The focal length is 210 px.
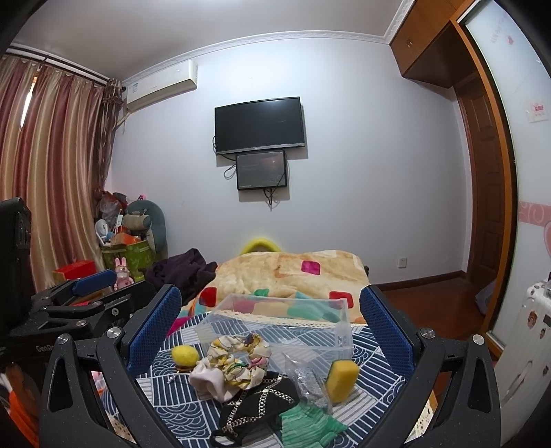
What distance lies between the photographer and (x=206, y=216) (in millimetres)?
1803

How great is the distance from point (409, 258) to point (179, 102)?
2625 mm

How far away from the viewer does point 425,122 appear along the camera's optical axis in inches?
55.64

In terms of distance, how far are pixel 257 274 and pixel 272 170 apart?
953mm

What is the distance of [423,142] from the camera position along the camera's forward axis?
1.452m

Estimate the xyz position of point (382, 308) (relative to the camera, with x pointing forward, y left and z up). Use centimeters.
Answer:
(9.0, -5.6, -3.9)

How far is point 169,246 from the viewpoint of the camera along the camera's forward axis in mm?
1892

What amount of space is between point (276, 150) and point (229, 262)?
0.977 metres

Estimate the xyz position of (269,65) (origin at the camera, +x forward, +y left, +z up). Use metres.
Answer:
(1.522, -0.001, 1.493)

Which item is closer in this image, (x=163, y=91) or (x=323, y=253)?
(x=323, y=253)

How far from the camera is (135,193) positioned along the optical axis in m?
1.861

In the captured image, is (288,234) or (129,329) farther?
(288,234)

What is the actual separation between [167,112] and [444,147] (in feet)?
8.976

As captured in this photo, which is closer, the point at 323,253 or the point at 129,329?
the point at 129,329

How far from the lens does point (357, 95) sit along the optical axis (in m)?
1.474

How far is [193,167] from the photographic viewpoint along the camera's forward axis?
5.745 ft

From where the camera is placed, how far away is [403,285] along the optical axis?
1.665 m

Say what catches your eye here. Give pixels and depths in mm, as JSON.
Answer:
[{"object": "sponge", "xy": [342, 378], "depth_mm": 209}]
